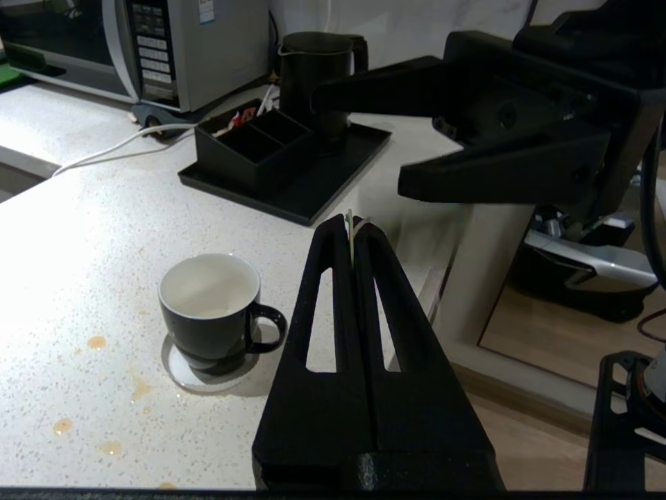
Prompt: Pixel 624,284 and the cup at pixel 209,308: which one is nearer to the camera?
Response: the cup at pixel 209,308

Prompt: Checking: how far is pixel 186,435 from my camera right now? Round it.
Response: about 39cm

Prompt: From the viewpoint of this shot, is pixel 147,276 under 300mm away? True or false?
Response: false

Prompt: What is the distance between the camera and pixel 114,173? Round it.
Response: about 72cm

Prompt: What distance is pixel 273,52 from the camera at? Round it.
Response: about 110cm

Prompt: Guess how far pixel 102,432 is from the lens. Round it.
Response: about 38cm

